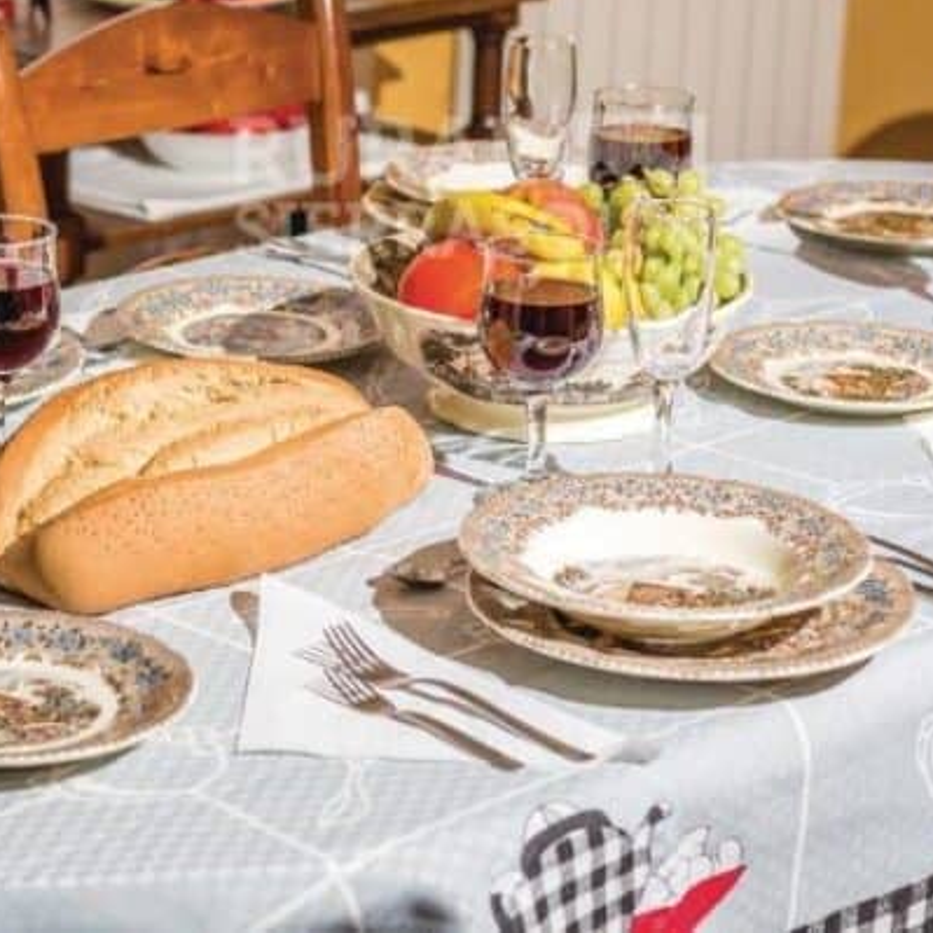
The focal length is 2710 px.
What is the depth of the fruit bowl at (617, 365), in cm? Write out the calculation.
Edges: (357, 290), (754, 290)
Real size: about 25.5 cm
Size in pixels = 754 - 357 = 397 px
Distance = focal length * real size / size in pixels = 2710 * 25.5 / 397 = 174.1 cm
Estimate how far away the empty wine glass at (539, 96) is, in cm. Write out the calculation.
Edges: (542, 31), (535, 179)
Real size: about 11.3 cm
Size in pixels = sqrt((542 - 535)^2 + (179 - 31)^2) = 148 px
Distance = focal length * real size / size in pixels = 2710 * 11.3 / 148 = 206.9 cm
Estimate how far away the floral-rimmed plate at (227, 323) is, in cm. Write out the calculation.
Edges: (112, 310), (374, 328)
Real size: about 18.8 cm
Size in pixels = sqrt((374 - 112)^2 + (328 - 310)^2) = 263 px
Distance = focal length * real size / size in pixels = 2710 * 18.8 / 263 = 193.7 cm
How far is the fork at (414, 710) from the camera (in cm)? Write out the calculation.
Edges: (315, 665), (531, 748)
Real size: about 11.3 cm
Size in pixels = sqrt((531 - 315)^2 + (748 - 665)^2) = 231 px
Distance = focal length * real size / size in pixels = 2710 * 11.3 / 231 = 132.6 cm
